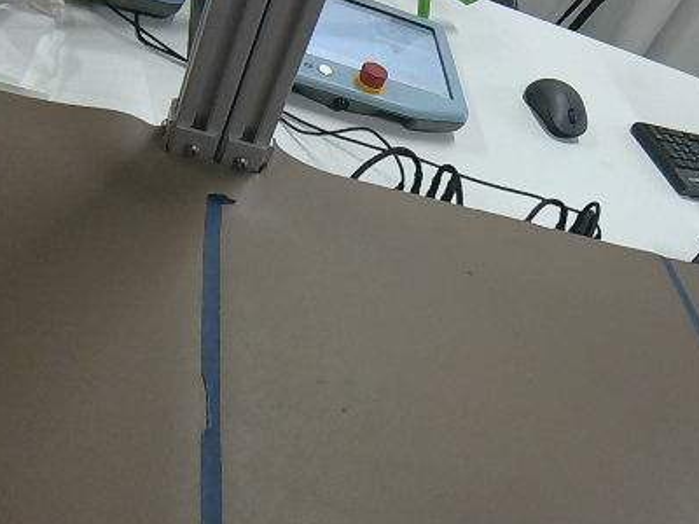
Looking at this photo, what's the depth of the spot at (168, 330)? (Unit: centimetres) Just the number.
44.1
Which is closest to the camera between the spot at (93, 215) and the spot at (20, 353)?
spot at (20, 353)
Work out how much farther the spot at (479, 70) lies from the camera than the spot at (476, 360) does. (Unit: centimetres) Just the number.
56.3
